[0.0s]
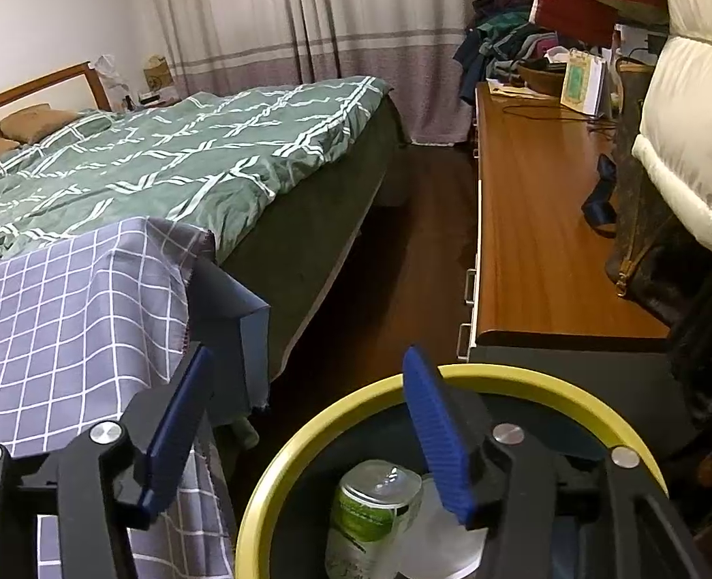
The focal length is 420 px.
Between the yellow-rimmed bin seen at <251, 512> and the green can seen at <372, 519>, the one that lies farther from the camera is the green can.
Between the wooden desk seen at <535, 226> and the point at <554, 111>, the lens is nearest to the wooden desk seen at <535, 226>.
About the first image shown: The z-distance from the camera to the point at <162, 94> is 2.882 m.
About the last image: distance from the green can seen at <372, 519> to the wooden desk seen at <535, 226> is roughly 0.577 m
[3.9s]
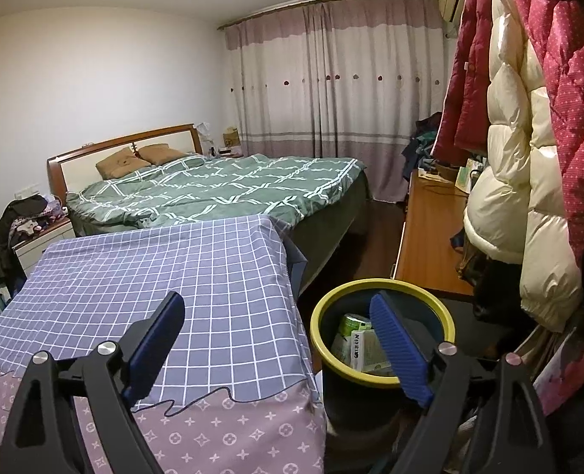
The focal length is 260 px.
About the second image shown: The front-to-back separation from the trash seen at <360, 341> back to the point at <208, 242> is 0.127 m.
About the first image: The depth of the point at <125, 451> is 0.067 m.
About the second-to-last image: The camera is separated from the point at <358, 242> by 1.892 m.
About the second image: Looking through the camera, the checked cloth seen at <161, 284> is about 0.414 m away.
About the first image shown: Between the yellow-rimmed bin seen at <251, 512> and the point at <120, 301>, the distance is 0.176 m.
